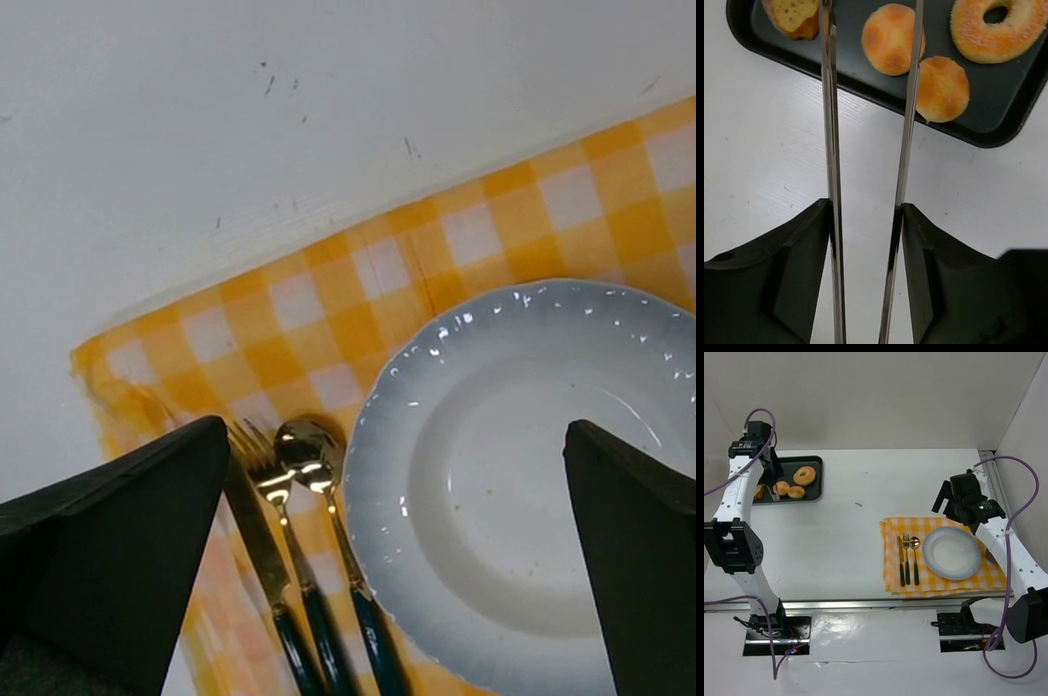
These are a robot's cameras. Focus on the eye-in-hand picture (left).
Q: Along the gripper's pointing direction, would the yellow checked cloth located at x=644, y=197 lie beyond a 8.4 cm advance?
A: Yes
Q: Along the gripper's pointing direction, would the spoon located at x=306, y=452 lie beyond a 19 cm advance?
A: No
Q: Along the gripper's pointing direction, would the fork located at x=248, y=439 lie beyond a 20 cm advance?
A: No
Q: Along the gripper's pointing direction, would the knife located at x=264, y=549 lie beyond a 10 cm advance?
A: No
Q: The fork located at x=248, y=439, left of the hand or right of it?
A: left
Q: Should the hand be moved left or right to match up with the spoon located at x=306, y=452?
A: left
